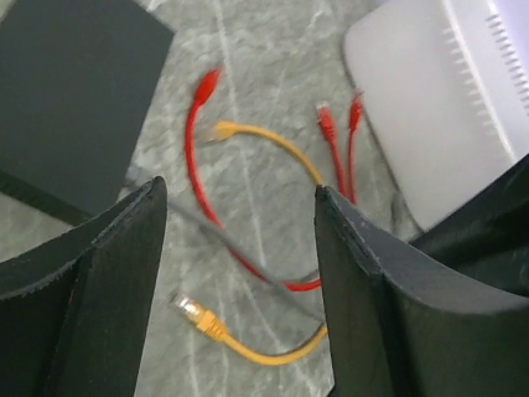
Which one are the fingertips closer to: the yellow plug at pixel (188, 307) or the box at pixel (50, 96)?
The box.
